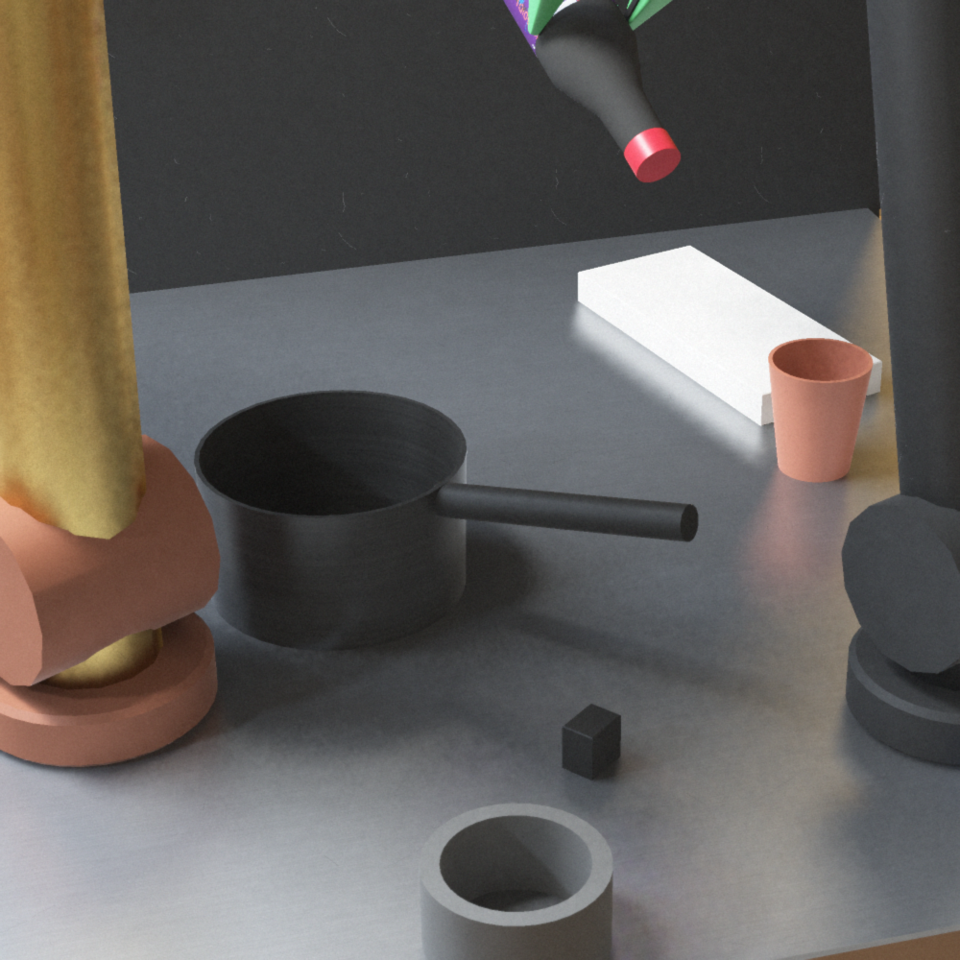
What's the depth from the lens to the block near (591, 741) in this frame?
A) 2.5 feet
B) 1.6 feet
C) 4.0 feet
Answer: C) 4.0 feet
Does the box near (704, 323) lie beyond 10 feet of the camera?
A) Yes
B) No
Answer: B) No
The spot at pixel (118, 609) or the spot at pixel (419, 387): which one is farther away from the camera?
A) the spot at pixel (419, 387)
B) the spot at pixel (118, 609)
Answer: A) the spot at pixel (419, 387)
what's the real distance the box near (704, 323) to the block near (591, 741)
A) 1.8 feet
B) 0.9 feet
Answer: A) 1.8 feet
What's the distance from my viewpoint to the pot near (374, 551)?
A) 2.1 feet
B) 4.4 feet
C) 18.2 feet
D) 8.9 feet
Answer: B) 4.4 feet
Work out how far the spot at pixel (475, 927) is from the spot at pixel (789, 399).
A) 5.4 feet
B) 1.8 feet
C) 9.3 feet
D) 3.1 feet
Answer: B) 1.8 feet
